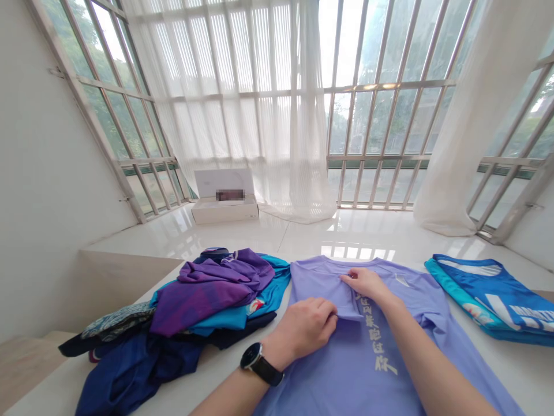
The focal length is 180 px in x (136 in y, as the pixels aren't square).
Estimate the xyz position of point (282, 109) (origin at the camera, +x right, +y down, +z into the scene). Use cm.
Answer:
(3.5, -65.9, 90.6)

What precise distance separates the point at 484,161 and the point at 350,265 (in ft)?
2.840

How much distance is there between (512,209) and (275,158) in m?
1.097

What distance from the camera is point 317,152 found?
37.95 inches

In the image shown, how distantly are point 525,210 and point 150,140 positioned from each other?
1812mm

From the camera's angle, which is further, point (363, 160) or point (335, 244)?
point (335, 244)

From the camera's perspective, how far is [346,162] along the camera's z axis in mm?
1008

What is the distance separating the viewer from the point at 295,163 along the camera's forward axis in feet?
3.243

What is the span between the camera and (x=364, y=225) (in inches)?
47.73

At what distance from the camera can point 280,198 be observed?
3.744 feet

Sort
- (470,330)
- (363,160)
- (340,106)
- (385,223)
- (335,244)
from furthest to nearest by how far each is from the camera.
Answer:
(335,244) > (385,223) > (363,160) > (340,106) > (470,330)

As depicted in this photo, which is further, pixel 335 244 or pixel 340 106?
pixel 335 244

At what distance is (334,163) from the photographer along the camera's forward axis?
103.2 cm

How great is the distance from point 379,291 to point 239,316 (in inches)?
11.02

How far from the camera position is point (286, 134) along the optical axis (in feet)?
3.092

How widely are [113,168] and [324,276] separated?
1122 mm

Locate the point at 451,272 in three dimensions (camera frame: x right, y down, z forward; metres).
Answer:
(0.436, 0.213, 0.411)

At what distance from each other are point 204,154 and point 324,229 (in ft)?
3.434

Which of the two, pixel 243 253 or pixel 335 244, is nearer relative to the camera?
pixel 243 253

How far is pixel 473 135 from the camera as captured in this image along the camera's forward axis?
2.276ft

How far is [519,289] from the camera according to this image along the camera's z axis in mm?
346

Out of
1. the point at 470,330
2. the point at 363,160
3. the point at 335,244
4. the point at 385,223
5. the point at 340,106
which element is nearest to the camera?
the point at 470,330

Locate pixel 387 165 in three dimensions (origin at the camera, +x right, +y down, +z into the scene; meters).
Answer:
(0.641, -0.319, 0.974)
